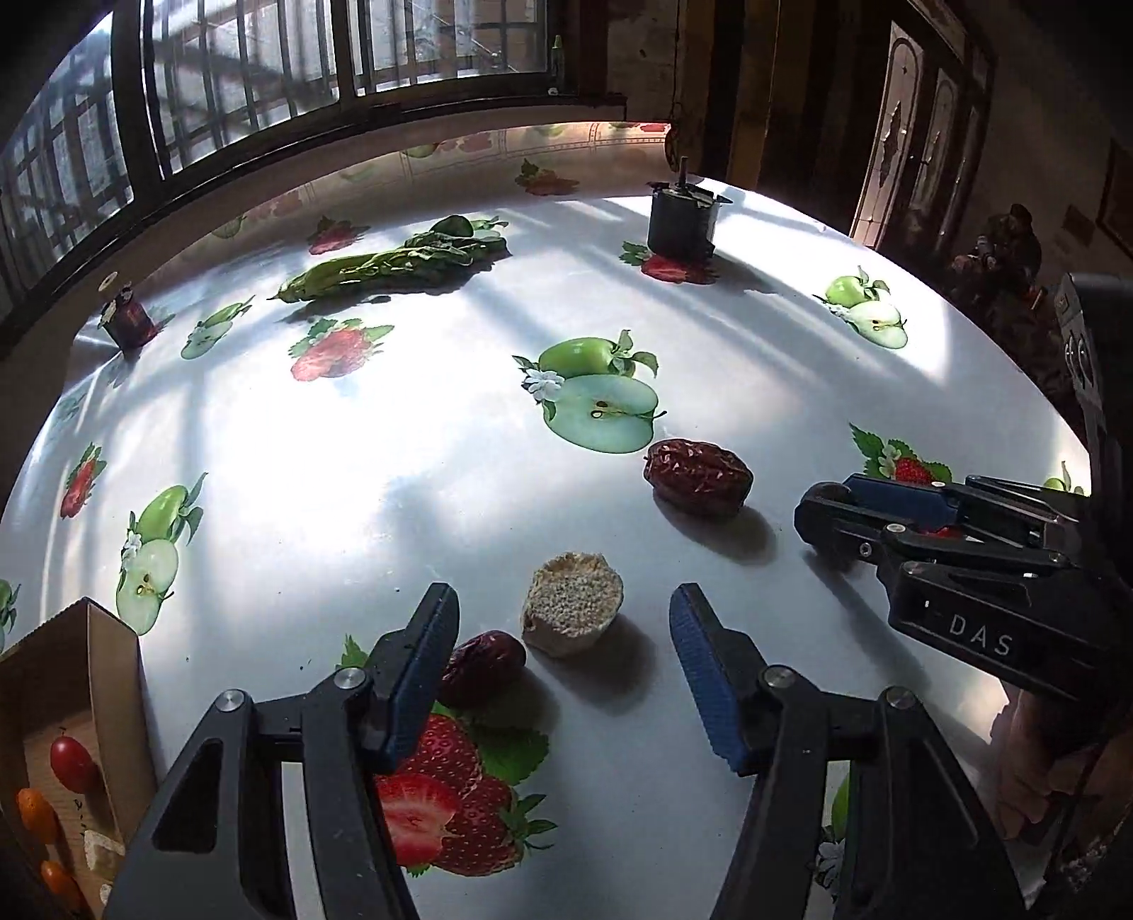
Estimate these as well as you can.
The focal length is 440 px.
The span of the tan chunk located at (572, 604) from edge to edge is 0.028 meters.
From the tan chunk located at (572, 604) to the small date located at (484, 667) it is 0.033 meters.
